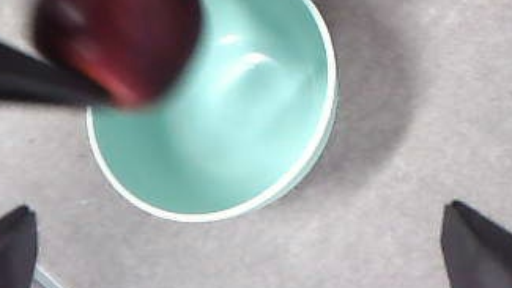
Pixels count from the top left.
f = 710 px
Measured along the approach axis, the fingertips are short of the teal ceramic bowl at pixel (243,125) by 22.1 centimeters.
